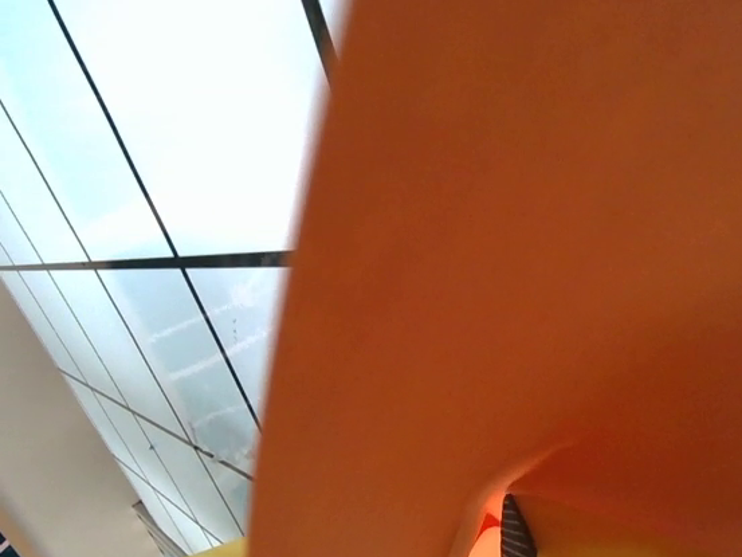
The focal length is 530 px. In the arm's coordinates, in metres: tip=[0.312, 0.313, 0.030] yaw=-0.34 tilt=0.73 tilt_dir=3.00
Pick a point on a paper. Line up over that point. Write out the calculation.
Paper: pixel (604, 269)
Going straight down, the gripper lands at: (440, 523)
Offset right in the picture ~ 0.015 m
Offset up in the picture ~ 0.050 m
Picture right, in the arm's axes = (cos(yaw), sin(yaw)) = (cos(-0.34), sin(-0.34)) = (0.943, -0.333)
Picture up, in the arm's axes = (-sin(yaw), cos(yaw)) = (0.333, 0.943)
Move = offset right * picture right + offset up * picture up = 0.015 * (0.943, -0.333) + 0.050 * (0.333, 0.943) = (0.031, 0.042) m
New position = tip + move = (0.312, 0.313) + (0.031, 0.042) = (0.343, 0.355) m
Distance to move = sqrt(0.031**2 + 0.042**2) = 0.052 m
Lined up already (within 0.02 m)? 0.052 >= 0.02, so no
